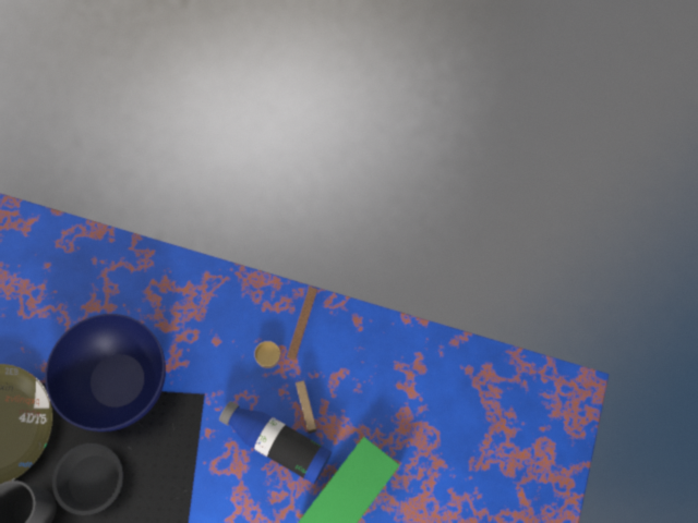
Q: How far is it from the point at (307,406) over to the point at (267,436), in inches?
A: 2.7 in
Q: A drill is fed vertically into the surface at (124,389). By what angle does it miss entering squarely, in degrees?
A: 0 deg
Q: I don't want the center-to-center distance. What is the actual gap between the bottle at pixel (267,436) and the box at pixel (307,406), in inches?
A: 0.3 in
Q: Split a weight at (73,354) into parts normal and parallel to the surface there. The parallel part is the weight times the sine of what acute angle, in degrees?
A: 55 deg
